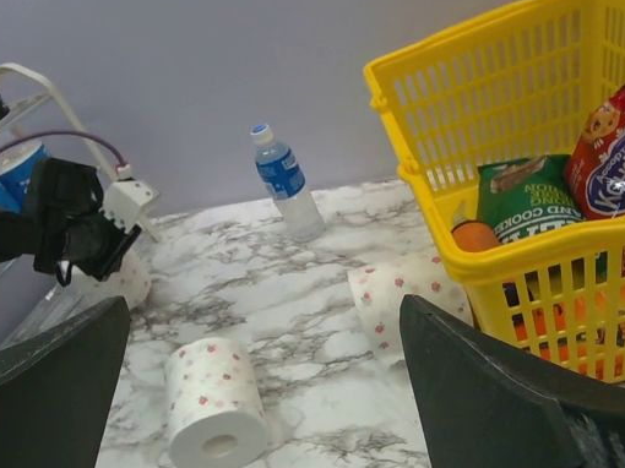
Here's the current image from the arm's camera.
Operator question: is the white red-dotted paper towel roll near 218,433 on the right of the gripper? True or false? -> false
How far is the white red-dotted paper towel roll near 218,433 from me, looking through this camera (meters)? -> I'd say 0.507m.
